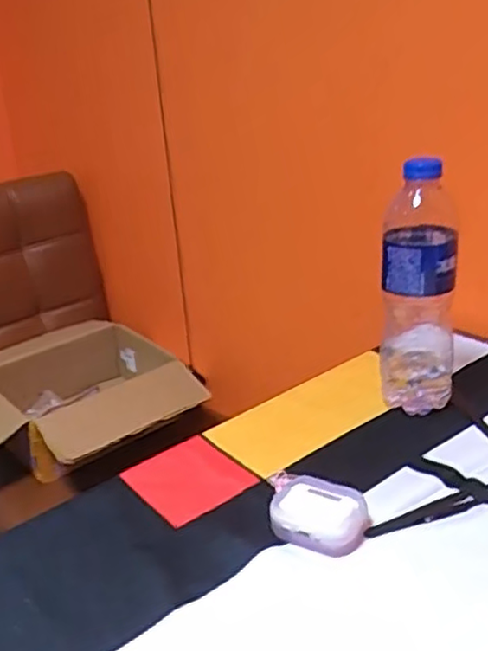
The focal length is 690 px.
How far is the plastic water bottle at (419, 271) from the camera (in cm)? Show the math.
Edge pixels: (424, 157), (412, 416)
Actual span ~ 23.0 cm
Span in the image = sqrt((424 - 412)**2 + (416 - 157)**2) = 259 px
Distance = focal length * actual span / span in the image = 690 * 23.0 / 259 = 61.3 cm
